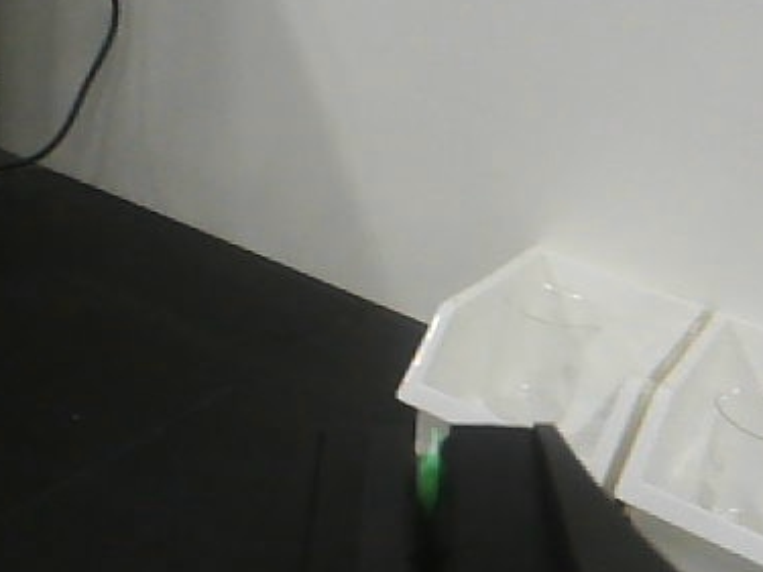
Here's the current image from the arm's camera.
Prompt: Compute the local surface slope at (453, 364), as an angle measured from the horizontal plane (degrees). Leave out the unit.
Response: 83

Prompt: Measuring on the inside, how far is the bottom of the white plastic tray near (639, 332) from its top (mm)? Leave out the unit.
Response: 102

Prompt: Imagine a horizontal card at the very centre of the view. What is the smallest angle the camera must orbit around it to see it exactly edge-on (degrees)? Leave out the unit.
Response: 24

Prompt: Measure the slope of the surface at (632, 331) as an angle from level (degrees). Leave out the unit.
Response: 65

